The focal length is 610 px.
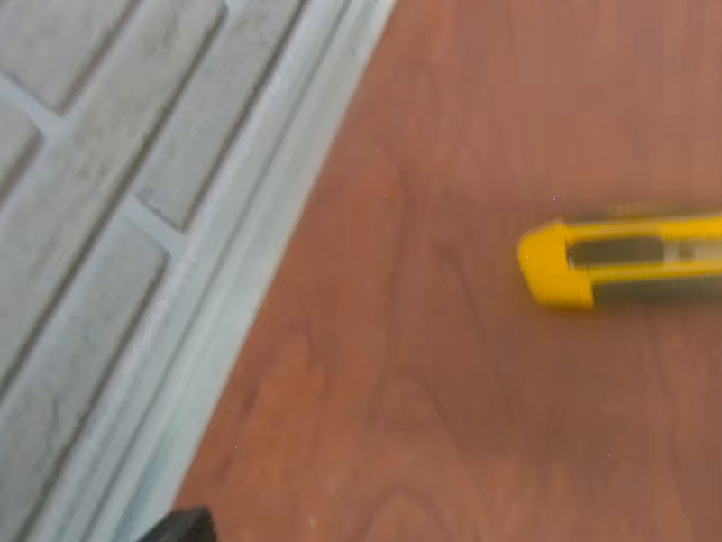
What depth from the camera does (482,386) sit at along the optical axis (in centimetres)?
23.3

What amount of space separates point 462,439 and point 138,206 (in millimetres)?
180

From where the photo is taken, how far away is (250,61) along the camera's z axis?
342 millimetres

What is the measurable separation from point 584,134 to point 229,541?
0.206 meters

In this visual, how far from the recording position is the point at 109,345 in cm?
31.5

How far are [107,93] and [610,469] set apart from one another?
0.808 feet

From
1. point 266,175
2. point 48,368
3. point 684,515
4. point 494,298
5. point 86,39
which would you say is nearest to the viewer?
point 684,515

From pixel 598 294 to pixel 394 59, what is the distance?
0.182 m

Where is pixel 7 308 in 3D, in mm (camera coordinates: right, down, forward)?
(-128, 10, 274)

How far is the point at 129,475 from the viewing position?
0.297 meters

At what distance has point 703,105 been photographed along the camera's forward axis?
0.778 feet

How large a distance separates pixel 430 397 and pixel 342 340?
1.87 inches

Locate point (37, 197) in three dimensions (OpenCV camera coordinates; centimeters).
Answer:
(-12.0, -3.0, 27.1)

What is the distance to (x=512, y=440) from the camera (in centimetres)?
22.1

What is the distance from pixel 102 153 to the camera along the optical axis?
28.8 cm

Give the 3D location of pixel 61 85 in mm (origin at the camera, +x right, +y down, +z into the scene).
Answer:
(-113, -71, 266)

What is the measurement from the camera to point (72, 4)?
10.25 inches

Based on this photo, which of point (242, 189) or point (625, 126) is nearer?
point (625, 126)

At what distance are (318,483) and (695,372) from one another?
0.143 metres

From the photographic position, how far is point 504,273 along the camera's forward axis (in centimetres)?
24.6

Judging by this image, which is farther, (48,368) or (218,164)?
(218,164)

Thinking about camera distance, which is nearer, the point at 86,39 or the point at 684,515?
the point at 684,515

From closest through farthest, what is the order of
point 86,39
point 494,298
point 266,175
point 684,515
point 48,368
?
1. point 684,515
2. point 494,298
3. point 86,39
4. point 48,368
5. point 266,175
